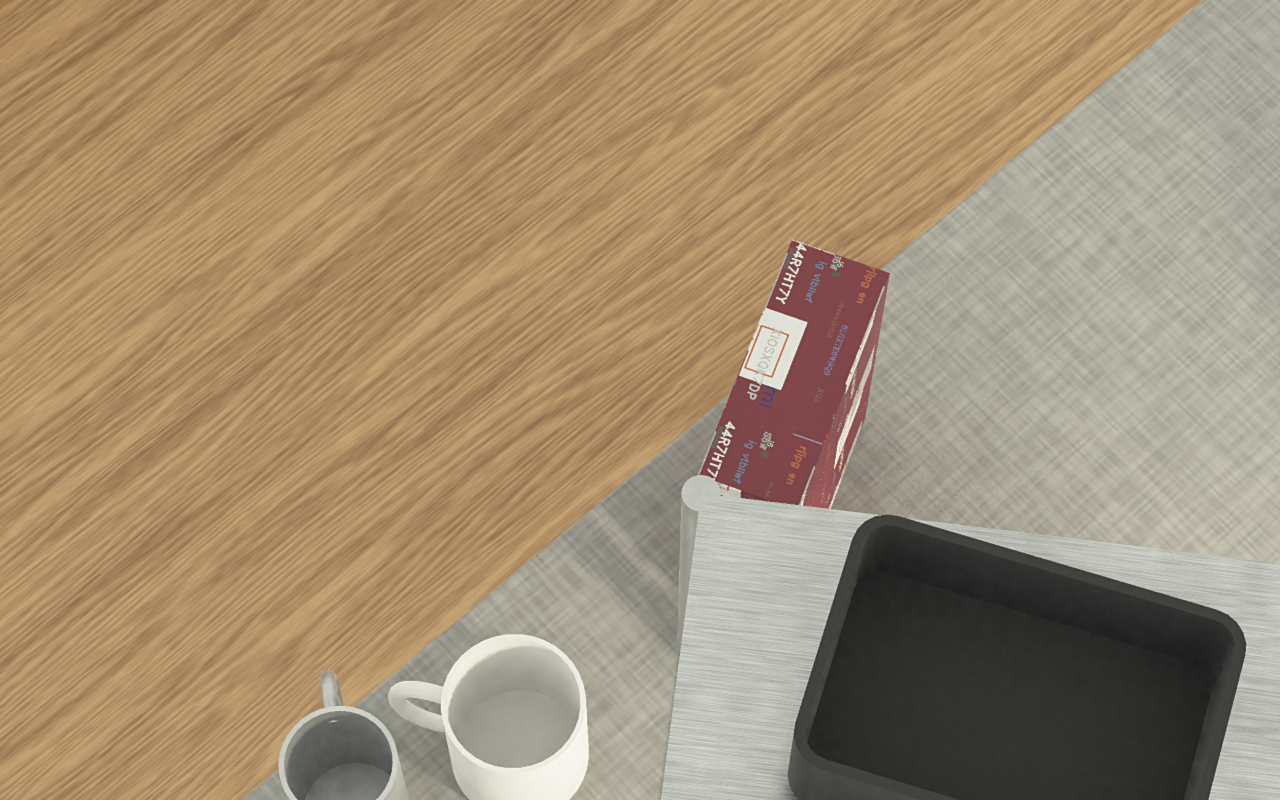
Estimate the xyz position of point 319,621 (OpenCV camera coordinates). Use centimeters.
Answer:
(-28.5, 19.7, 282.9)

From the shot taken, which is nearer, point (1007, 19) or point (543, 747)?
point (543, 747)

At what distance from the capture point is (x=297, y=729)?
6.008ft

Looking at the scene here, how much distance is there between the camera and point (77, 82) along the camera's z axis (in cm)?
303.6

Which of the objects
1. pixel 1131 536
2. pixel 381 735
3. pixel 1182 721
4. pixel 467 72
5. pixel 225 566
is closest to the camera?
pixel 1182 721

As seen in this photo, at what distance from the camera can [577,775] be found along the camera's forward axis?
1.908 metres

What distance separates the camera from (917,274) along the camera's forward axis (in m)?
2.064

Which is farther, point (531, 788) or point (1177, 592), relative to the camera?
point (531, 788)

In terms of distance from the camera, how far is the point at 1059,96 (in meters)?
3.030

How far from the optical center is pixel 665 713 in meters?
1.951

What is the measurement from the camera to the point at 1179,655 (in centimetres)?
167.6

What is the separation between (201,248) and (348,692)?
0.458m

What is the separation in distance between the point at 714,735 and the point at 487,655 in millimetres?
247

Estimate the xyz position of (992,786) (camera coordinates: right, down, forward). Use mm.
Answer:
(183, 201, 1655)

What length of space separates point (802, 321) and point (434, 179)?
48.45 inches

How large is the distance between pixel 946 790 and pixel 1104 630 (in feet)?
0.395

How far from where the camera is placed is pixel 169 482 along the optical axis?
2880 mm
